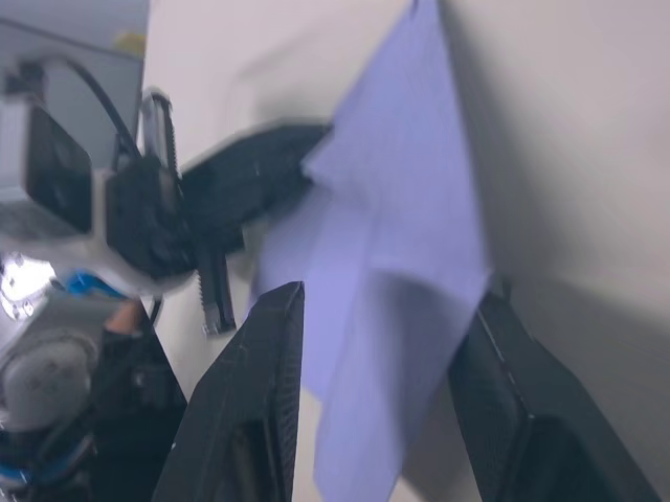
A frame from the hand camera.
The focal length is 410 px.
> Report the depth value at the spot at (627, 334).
7.7 centimeters
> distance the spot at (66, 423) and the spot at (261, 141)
22.7 centimeters
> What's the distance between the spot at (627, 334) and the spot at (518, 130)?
4.9 centimeters
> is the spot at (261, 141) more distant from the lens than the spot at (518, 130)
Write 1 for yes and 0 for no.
1
